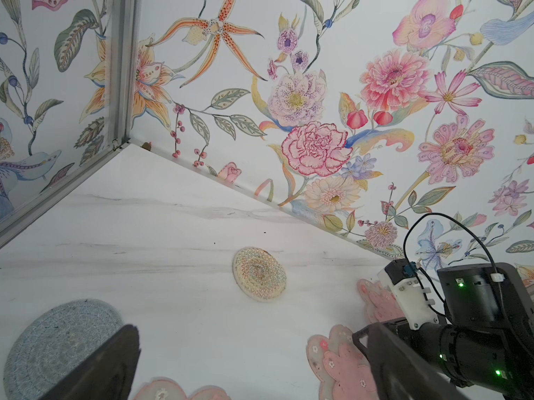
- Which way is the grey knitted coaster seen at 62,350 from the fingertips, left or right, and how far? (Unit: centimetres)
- Compared with the fingertips, the grey knitted coaster seen at 62,350 sits off to the side by 20.5 cm left.
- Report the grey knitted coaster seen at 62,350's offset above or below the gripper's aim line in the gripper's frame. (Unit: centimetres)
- The TCP, moving up or down in the gripper frame to center on the grey knitted coaster seen at 62,350, needs to go 15.9 cm down.
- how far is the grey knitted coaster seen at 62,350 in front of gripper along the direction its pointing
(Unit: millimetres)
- In the pointing direction, the distance still to close between the jaws and the grey knitted coaster seen at 62,350 is 104 mm.
